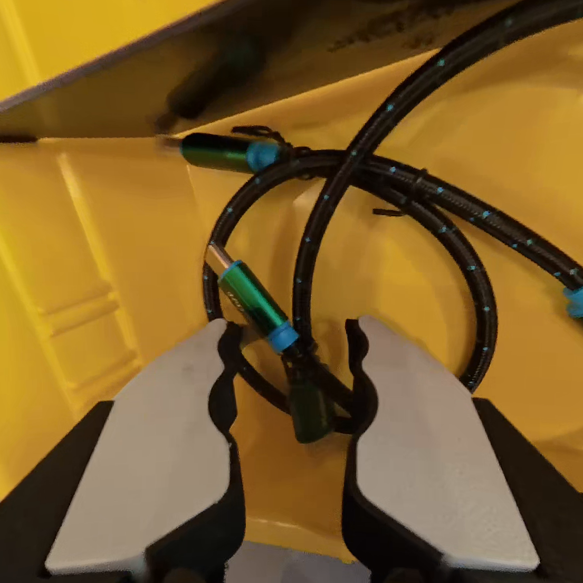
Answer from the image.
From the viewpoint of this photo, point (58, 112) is 10.1 cm away.
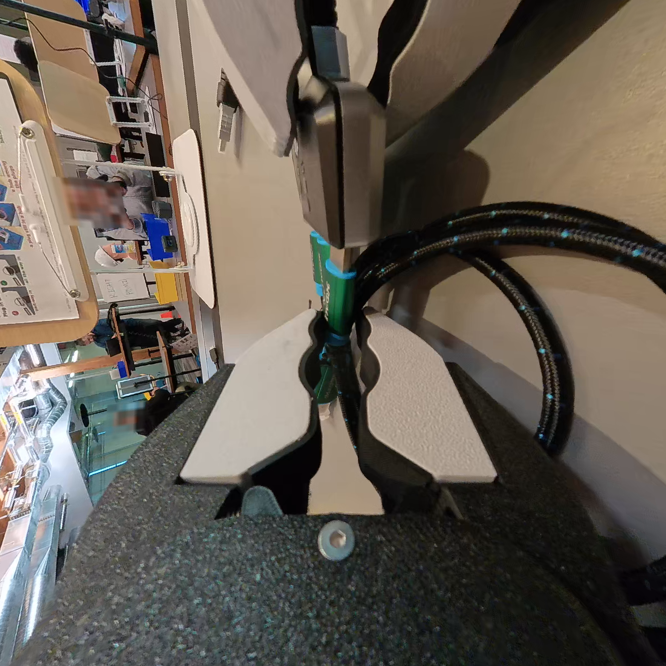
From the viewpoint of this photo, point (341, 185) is 8.3 cm away.
